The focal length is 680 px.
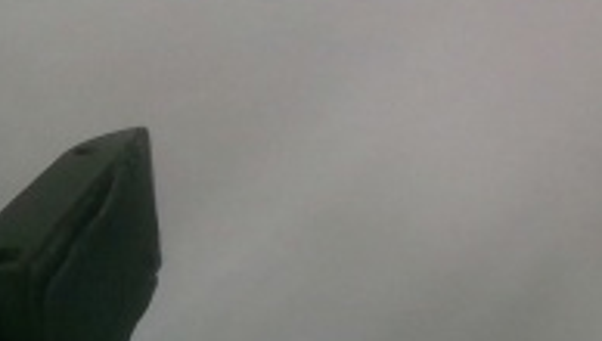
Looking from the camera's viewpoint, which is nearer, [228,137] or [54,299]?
[54,299]

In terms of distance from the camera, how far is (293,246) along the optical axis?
188 mm

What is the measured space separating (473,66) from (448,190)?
40 mm

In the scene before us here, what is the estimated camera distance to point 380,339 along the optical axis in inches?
7.32

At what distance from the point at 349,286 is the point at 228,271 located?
33 millimetres

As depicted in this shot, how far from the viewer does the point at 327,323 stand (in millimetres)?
185

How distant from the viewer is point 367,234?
0.191 metres

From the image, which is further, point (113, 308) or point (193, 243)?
point (193, 243)

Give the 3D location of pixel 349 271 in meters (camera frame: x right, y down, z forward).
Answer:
(0.014, 0.028, 0.189)

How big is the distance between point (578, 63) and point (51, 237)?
18.3cm

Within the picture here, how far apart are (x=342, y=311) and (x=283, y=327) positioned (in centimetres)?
1.7

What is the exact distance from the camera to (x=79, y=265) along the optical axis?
0.074 meters

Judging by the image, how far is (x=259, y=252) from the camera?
18.7 centimetres

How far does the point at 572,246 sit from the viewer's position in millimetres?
196

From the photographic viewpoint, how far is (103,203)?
0.266 feet

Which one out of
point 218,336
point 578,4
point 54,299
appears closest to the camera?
point 54,299

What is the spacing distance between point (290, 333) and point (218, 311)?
2.0 cm

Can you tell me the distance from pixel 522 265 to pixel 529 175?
0.027 m

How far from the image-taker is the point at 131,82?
0.193 metres

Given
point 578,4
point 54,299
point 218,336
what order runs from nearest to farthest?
point 54,299, point 218,336, point 578,4

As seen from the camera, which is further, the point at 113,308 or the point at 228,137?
the point at 228,137

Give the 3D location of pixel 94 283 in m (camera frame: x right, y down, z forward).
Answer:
(-0.023, 0.013, 0.078)

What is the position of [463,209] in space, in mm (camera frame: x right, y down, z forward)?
(48, 11, 195)
